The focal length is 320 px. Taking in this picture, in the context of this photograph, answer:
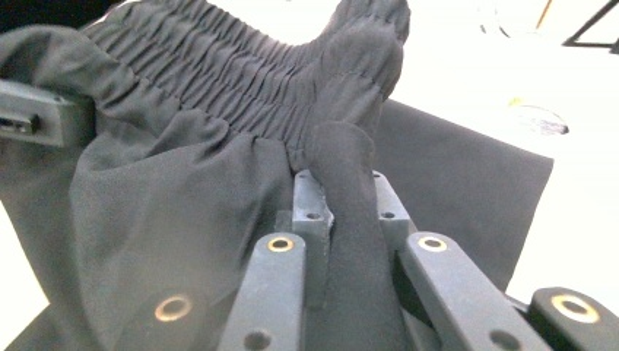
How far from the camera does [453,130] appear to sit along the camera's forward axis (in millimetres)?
222

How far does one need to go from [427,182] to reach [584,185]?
0.331 feet

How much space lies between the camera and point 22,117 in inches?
4.35

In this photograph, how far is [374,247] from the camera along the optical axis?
8.0 centimetres

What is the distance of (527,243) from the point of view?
0.189 meters

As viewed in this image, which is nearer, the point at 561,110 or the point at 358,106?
the point at 358,106

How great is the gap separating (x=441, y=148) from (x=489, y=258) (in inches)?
2.98

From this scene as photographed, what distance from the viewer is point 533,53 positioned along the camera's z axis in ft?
0.903

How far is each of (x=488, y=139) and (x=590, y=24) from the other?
0.958 meters

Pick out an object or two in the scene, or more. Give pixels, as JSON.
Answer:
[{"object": "black garment", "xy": [181, 182]}]

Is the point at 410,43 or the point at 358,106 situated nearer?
the point at 358,106

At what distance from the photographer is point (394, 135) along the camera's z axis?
8.92 inches

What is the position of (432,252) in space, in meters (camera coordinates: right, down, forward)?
(0.028, 0.017, 0.071)

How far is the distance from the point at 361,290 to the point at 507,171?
18.2 cm

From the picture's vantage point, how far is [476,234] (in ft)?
0.625

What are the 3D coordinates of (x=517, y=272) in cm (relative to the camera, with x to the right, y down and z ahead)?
(12.0, 5.6, 18.2)

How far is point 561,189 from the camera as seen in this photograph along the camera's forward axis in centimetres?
20.4

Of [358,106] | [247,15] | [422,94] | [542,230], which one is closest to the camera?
[358,106]
